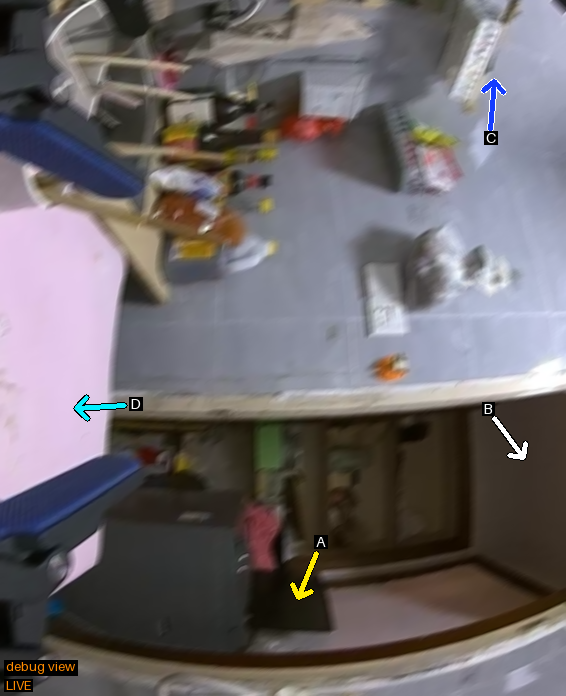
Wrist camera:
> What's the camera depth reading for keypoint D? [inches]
16.4
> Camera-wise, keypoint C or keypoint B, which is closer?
keypoint C
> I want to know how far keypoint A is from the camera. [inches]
51.0
